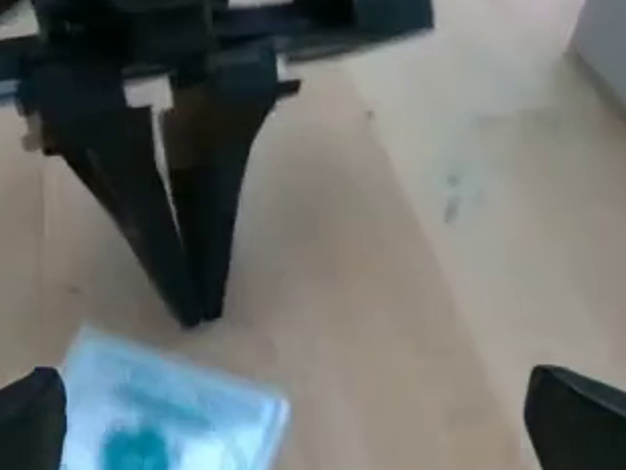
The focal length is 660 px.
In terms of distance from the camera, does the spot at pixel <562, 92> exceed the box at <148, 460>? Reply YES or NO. YES
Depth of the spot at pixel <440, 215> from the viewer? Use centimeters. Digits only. 26.7
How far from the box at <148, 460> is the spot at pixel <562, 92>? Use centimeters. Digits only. 25.9
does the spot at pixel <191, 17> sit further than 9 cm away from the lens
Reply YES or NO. YES
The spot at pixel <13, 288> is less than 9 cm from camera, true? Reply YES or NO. NO
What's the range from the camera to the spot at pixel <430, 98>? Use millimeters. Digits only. 317
